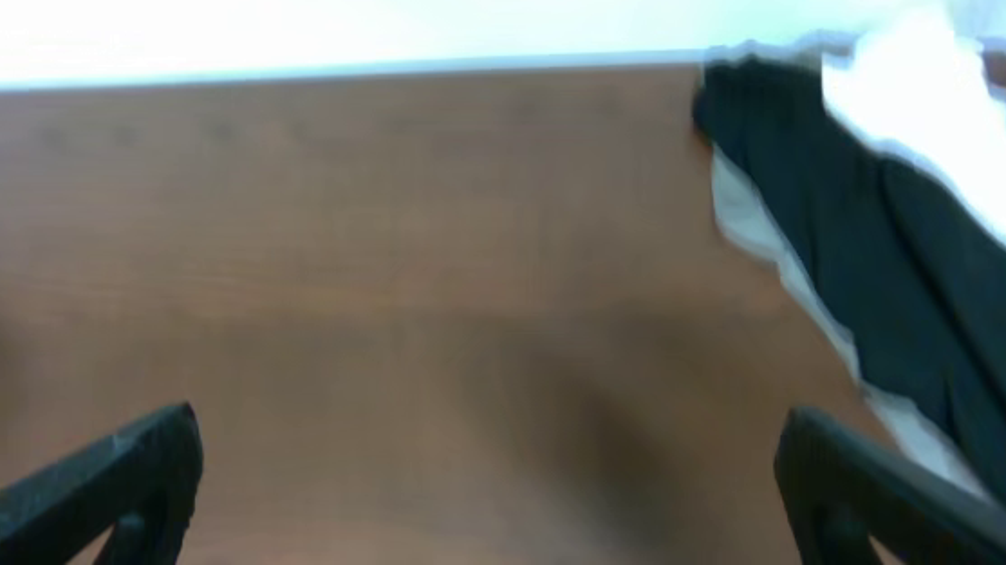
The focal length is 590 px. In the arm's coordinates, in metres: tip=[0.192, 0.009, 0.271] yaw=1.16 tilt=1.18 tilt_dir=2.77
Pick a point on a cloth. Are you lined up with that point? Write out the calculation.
Cloth: pixel (950, 309)
Spot straight below the gripper: below the picture
Error right in the picture ≈ 0.277 m
Error up in the picture ≈ 0.184 m
Picture right, in the arm's axes = (cos(yaw), sin(yaw)) = (cos(1.16), sin(1.16)) = (0.399, 0.917)
Picture up, in the arm's axes = (-sin(yaw), cos(yaw)) = (-0.917, 0.399)
Move = error right × picture right + error up × picture up = 0.277 × (0.399, 0.917) + 0.184 × (-0.917, 0.399) = (-0.058, 0.327) m
Goal = tip + move = (0.192, 0.009) + (-0.058, 0.327) = (0.134, 0.336) m
Length of the move = √((-0.058)² + 0.327²) = 0.332 m
Lined up (within 0.02 m)? 0.332 ≥ 0.02, so no
